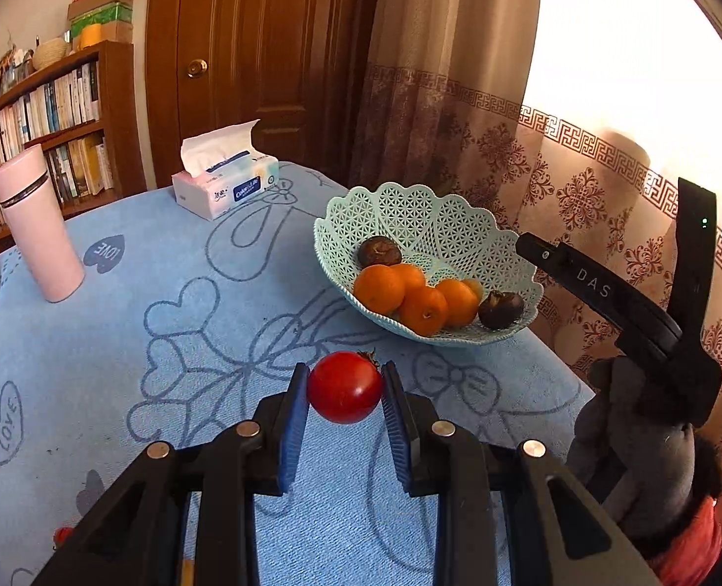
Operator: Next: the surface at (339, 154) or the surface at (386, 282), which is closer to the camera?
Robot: The surface at (386, 282).
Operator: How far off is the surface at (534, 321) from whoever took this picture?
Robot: 27.4 inches.
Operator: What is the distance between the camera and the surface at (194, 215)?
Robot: 13.3 inches.
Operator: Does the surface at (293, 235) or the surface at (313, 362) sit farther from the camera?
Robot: The surface at (293, 235).
